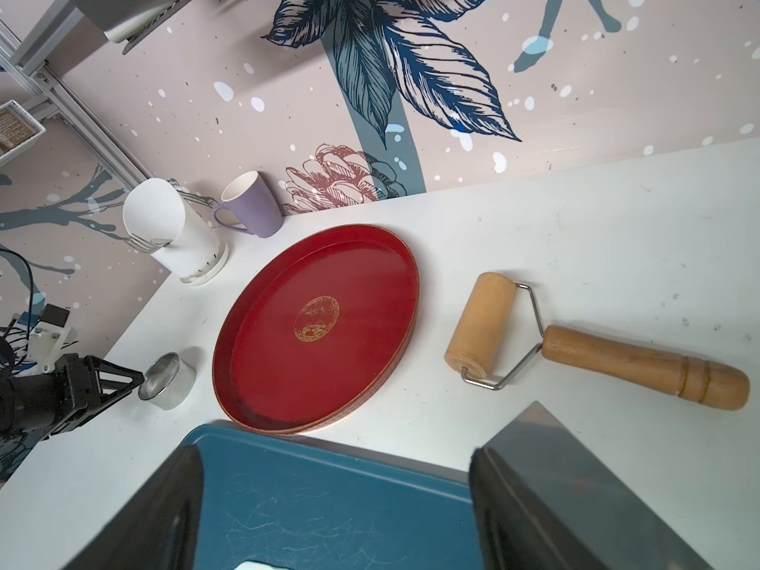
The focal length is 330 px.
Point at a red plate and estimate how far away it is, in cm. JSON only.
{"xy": [318, 324], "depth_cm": 44.0}
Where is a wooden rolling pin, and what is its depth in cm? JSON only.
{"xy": [709, 383], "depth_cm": 21.5}
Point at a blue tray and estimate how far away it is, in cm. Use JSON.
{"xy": [302, 508], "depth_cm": 29.8}
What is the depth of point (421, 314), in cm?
38.2
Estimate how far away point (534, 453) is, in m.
0.254
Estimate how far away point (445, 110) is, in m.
0.454
